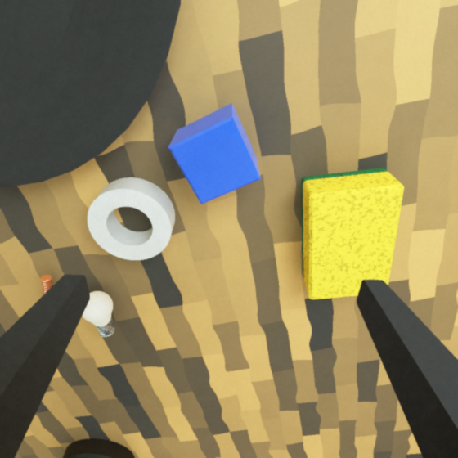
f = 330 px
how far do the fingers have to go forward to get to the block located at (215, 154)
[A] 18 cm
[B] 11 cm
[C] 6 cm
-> [B]
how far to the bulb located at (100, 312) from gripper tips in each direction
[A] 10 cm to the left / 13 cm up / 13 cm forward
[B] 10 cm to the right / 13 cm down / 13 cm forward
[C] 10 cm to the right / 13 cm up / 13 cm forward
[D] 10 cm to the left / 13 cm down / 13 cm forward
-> [D]
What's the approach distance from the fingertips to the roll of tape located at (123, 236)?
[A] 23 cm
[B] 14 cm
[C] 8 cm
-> [B]
